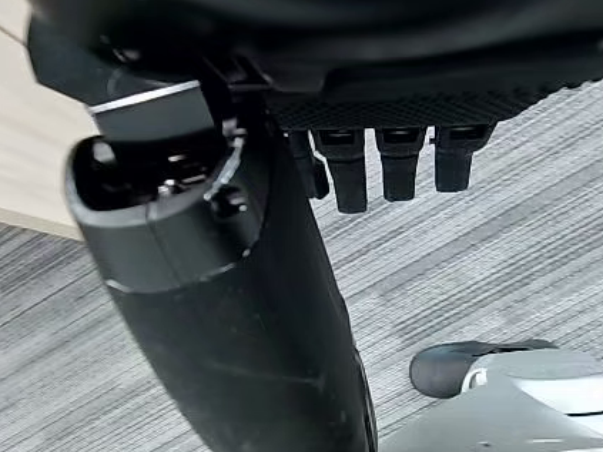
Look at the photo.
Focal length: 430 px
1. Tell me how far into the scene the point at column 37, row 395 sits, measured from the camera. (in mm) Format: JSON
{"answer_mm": 776}
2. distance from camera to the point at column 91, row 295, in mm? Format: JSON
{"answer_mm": 768}
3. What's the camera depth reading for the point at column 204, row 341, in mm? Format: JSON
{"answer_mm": 73}
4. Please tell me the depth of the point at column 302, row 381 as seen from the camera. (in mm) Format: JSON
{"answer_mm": 82}
